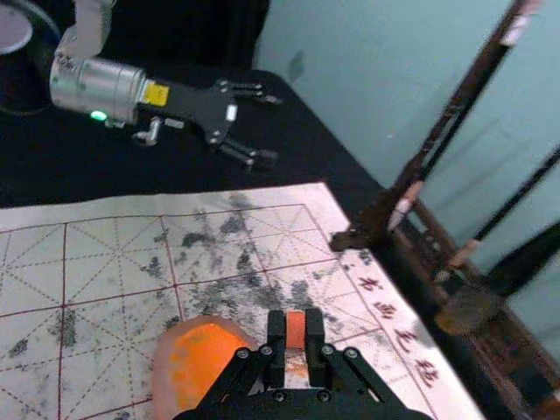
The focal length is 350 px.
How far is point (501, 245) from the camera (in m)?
0.40
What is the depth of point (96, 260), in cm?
34.6
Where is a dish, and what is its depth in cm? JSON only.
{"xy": [164, 375], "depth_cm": 27.4}
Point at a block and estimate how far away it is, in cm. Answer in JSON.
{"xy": [297, 331], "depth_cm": 15.3}
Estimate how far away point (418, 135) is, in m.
0.49
